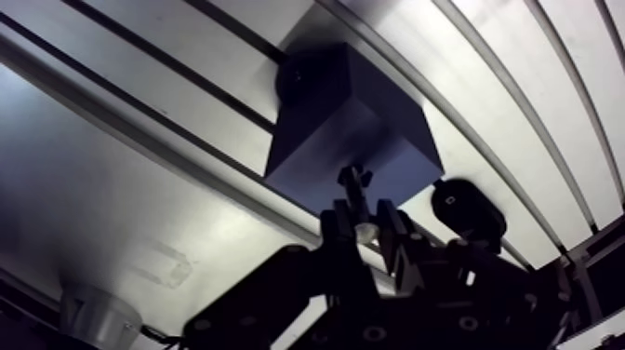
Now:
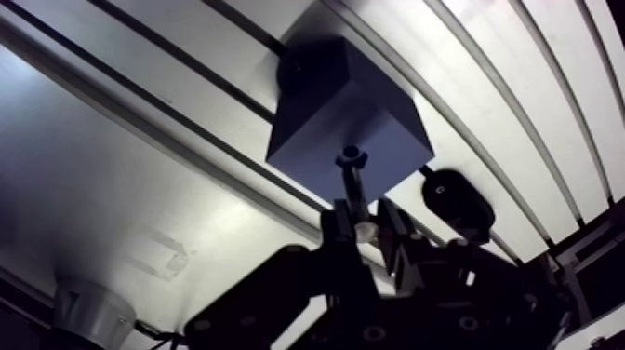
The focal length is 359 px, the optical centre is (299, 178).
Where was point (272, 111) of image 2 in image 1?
[273, 121]
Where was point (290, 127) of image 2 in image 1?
[291, 143]
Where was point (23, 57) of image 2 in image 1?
[15, 69]
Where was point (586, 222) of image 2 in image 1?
[600, 227]
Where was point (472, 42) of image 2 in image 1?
[484, 45]
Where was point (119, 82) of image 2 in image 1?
[113, 93]
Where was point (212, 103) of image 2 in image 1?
[209, 114]
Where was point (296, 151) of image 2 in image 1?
[295, 169]
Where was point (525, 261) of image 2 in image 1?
[536, 267]
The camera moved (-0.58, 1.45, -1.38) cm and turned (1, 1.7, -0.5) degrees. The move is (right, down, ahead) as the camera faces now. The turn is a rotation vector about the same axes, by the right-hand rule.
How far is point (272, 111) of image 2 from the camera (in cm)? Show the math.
Match in image 1: (273, 121)
Lens distortion: small
Without the rotation = (273, 121) rotated by (-1, -1.7, 0.5) degrees = (263, 127)
Disparity in y = 127 - 111 = 16 px
Pixels from centre = 127 - 178 = -51 px
Depth = (focal length * move down - pixels from centre * move ahead) / disparity = (359 * 1.45 - (-51) * (-1.38)) / 16 = (520.55 - 70.38) / 16 = 450.17 / 16 = 28.1 cm
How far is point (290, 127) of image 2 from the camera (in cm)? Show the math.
Match in image 1: (291, 143)
Lens distortion: small
Without the rotation = (291, 143) rotated by (-1, -1.7, 0.5) degrees = (281, 149)
Disparity in y = 149 - 127 = 22 px
Pixels from centre = 149 - 178 = -29 px
Depth = (focal length * move down - pixels from centre * move ahead) / disparity = (359 * 1.45 - (-29) * (-1.38)) / 22 = (520.55 - 40.02) / 22 = 480.53 / 22 = 21.8 cm
